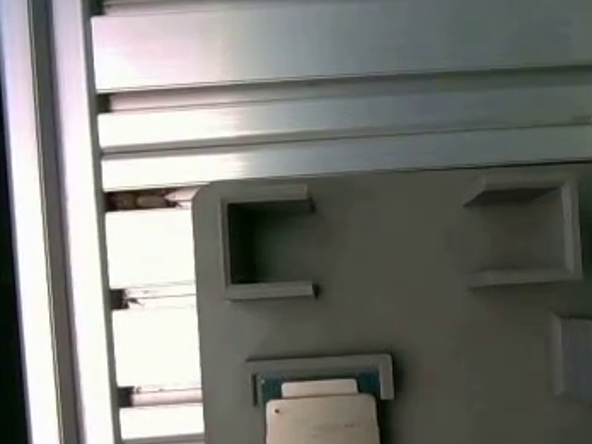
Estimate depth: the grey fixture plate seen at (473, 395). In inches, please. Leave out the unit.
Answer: 10.3
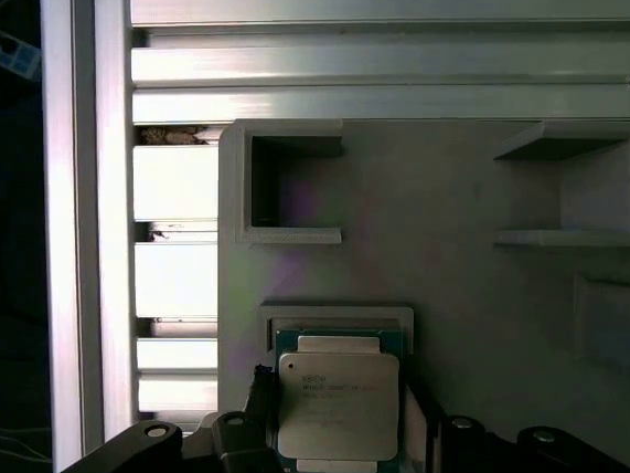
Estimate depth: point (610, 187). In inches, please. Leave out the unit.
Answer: 5.6
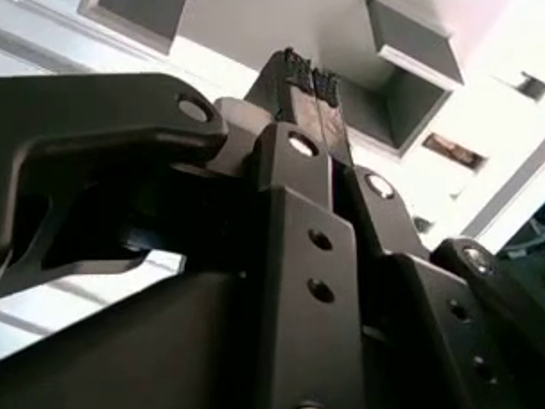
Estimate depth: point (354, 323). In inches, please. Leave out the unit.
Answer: 3.5
